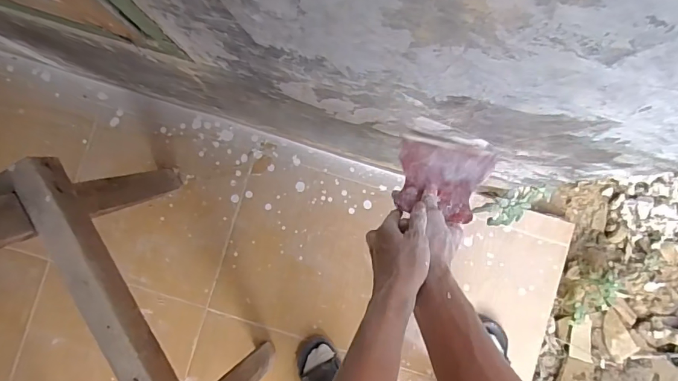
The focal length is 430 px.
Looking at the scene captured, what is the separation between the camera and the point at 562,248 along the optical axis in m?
1.036

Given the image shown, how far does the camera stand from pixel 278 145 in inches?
41.41

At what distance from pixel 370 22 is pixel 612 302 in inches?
44.31

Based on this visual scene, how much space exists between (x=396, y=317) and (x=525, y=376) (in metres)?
0.825

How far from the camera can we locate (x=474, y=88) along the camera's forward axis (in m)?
0.363

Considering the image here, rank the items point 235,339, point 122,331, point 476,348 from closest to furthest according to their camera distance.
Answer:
point 476,348, point 122,331, point 235,339

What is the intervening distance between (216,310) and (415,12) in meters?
0.925

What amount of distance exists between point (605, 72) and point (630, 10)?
0.073m

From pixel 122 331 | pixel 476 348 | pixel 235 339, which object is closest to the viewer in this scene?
pixel 476 348

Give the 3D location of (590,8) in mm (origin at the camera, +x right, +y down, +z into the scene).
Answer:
(125, -90, 213)

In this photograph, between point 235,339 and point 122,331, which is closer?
point 122,331

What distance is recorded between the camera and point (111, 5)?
453 mm

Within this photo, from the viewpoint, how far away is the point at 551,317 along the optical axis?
108.9 cm

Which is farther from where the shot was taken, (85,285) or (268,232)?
(268,232)

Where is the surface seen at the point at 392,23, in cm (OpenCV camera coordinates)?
(3.7, -11.4, 29.4)

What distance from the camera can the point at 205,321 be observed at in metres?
1.029

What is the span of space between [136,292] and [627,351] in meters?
1.216

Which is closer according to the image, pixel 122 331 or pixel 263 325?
pixel 122 331

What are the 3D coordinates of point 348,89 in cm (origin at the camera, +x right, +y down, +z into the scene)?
(1.0, -11.2, 47.5)

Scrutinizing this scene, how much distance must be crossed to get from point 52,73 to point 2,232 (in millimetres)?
697

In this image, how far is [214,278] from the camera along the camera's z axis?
1.036 meters

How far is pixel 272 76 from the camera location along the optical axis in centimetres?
52.4

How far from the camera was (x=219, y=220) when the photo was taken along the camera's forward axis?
104.1 cm
